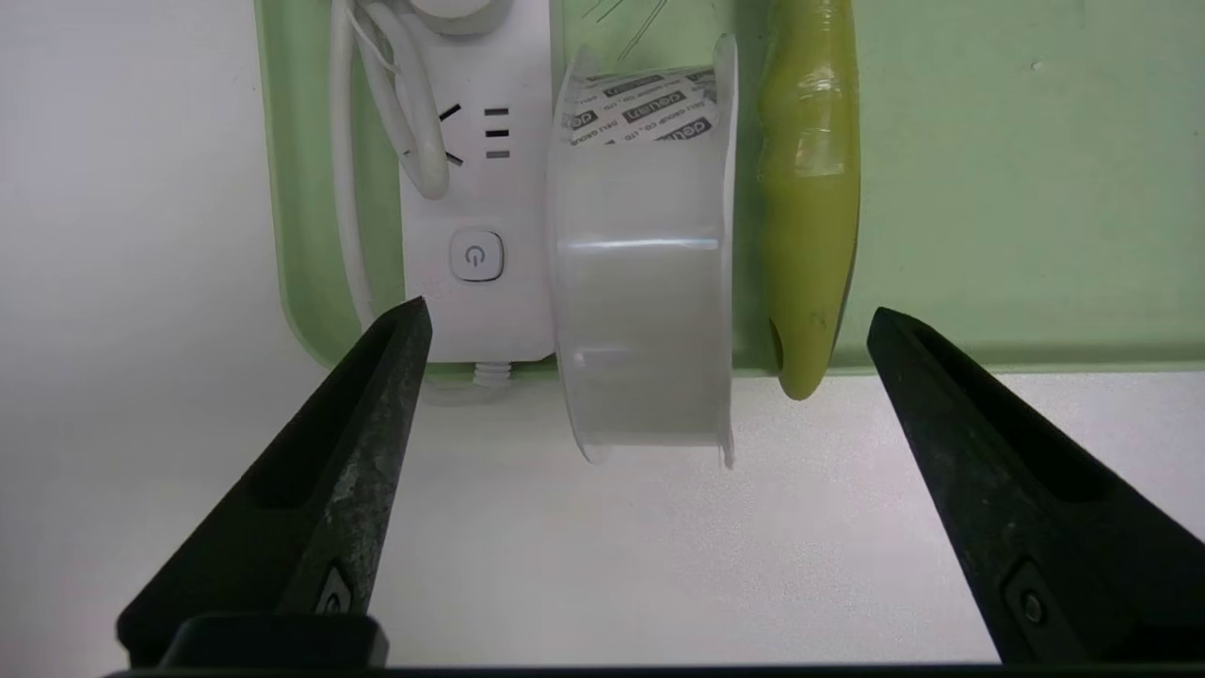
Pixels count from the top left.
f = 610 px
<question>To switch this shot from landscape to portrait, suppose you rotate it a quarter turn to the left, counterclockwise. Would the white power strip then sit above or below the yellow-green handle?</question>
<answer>below</answer>
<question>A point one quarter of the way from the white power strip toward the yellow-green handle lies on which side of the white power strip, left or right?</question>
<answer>right</answer>
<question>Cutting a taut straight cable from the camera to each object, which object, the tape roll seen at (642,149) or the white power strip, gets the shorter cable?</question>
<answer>the tape roll</answer>
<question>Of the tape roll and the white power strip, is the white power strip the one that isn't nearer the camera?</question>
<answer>yes</answer>
